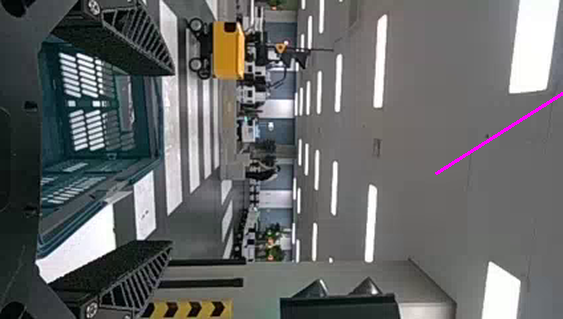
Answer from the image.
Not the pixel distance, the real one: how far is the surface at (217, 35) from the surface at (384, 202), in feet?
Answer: 10.5
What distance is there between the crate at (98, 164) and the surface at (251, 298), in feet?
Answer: 7.7
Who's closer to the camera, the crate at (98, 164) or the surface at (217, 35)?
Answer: crate at (98, 164)
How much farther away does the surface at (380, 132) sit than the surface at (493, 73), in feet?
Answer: 6.7
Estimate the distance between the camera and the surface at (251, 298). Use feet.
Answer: 8.1
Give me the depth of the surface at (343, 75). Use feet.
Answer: 20.0
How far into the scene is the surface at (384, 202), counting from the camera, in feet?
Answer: 12.9
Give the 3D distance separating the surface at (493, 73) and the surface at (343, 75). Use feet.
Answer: 13.8
